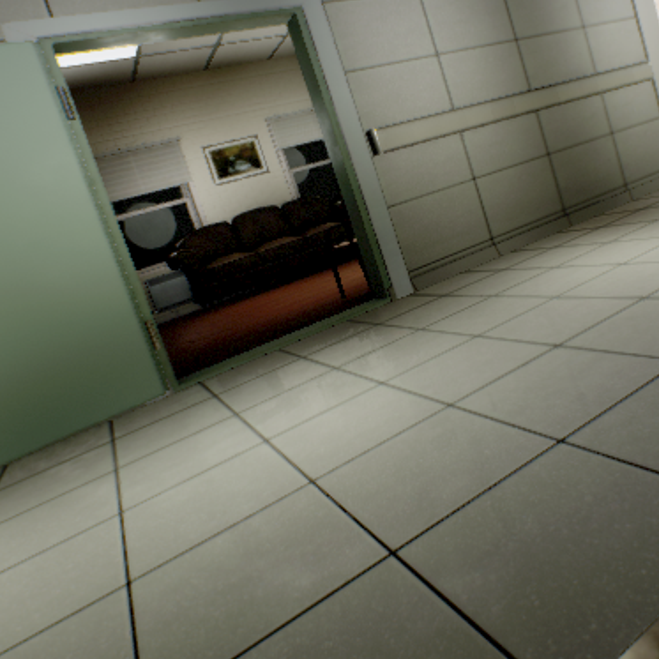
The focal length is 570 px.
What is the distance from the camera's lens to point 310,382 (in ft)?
8.90

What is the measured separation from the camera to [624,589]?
2.97ft

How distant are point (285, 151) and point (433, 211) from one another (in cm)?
544

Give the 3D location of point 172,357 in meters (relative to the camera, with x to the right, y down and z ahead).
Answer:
(-1.24, 0.19, 4.87)

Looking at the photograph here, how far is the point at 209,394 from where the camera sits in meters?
3.17

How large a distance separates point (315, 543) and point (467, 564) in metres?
0.40

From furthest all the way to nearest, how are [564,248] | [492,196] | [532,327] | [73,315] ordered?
[492,196], [564,248], [73,315], [532,327]

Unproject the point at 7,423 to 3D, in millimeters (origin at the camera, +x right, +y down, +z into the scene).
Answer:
(-1557, 431, 3101)

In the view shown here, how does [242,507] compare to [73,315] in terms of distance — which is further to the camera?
[73,315]

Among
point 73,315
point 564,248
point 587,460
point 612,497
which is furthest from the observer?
point 564,248

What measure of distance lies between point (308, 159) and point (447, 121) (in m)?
5.34

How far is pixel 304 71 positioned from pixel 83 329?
2184 millimetres

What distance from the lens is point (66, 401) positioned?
10.5 ft

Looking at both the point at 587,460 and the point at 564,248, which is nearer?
the point at 587,460

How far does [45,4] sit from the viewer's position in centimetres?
312

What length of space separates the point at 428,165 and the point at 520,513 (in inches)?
129

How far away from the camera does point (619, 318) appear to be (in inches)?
80.4

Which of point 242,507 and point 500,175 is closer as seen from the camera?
point 242,507

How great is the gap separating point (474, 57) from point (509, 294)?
2.24m

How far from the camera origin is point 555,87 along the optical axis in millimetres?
4353

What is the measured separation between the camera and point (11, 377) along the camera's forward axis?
10.2 ft

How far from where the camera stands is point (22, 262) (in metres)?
3.08

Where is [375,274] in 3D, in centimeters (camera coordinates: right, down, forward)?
(35, -41, 402)
